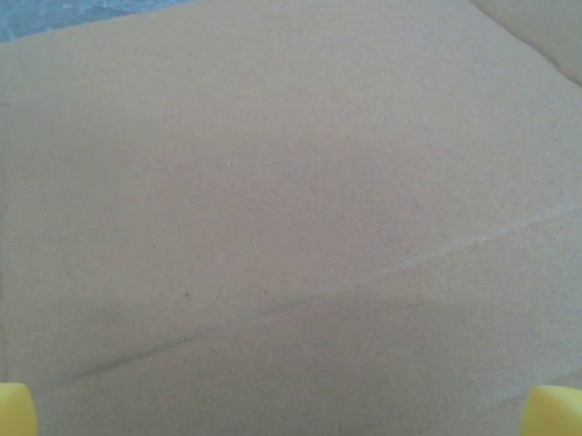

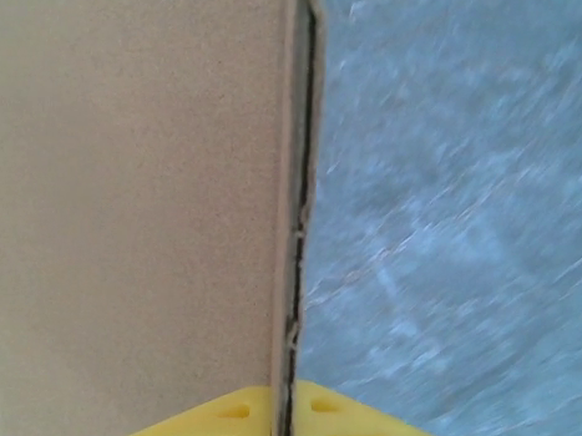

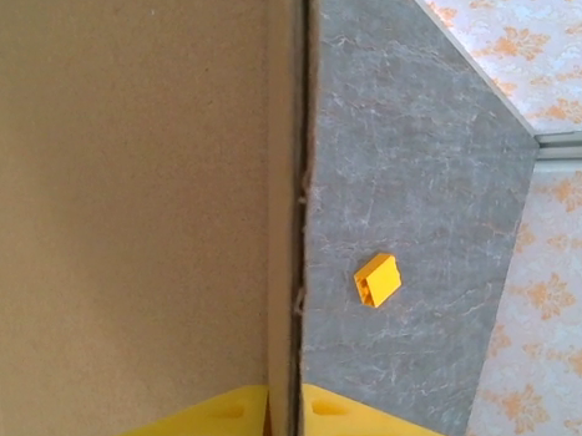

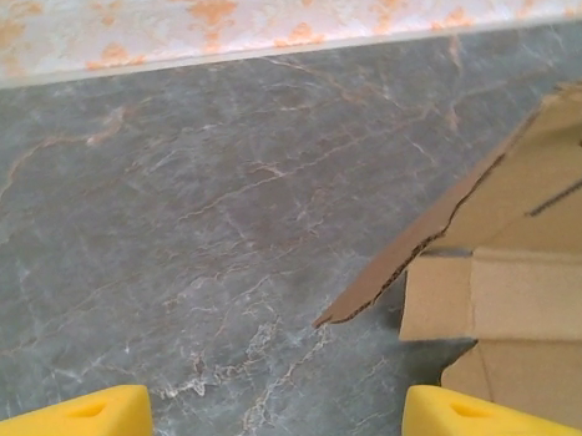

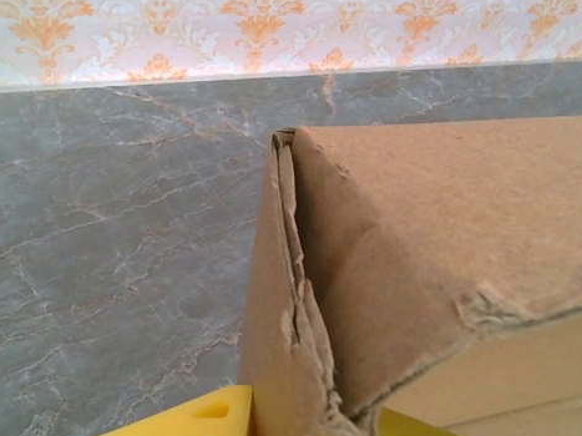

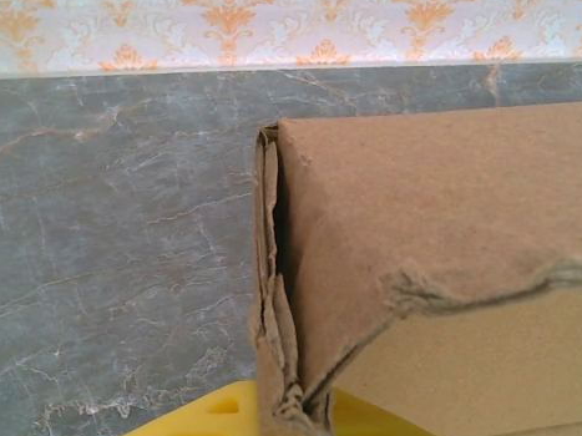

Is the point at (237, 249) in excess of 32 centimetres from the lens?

nope

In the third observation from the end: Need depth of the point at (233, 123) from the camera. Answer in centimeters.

32 centimetres

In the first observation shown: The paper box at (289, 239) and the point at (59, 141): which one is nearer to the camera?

the paper box at (289, 239)

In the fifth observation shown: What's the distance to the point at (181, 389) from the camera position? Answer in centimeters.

20 centimetres

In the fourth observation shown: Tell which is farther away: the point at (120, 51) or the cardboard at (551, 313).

the point at (120, 51)

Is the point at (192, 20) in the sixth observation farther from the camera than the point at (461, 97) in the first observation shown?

yep

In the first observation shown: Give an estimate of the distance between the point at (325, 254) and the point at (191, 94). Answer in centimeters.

12 centimetres

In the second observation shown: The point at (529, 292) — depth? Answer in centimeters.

29 centimetres

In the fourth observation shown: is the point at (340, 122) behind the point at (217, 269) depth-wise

yep

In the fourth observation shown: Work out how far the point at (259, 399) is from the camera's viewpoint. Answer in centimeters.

24 centimetres

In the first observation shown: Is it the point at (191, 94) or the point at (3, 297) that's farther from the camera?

the point at (191, 94)

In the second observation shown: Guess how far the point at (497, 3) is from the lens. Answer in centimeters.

34 centimetres

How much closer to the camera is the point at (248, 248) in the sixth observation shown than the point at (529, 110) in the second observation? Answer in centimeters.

6 centimetres

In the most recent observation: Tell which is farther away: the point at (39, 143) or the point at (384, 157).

the point at (39, 143)

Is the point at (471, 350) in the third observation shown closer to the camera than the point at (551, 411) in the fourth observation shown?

nope

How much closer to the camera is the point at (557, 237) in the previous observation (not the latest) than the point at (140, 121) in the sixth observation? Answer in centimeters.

23 centimetres

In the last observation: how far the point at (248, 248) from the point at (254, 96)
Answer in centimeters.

12 centimetres

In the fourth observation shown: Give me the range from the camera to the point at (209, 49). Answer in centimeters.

37 centimetres

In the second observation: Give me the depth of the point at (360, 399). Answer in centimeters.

27 centimetres

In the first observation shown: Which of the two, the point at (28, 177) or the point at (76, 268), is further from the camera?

the point at (28, 177)

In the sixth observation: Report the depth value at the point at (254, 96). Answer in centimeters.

32 centimetres

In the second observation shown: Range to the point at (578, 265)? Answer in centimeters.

30 centimetres

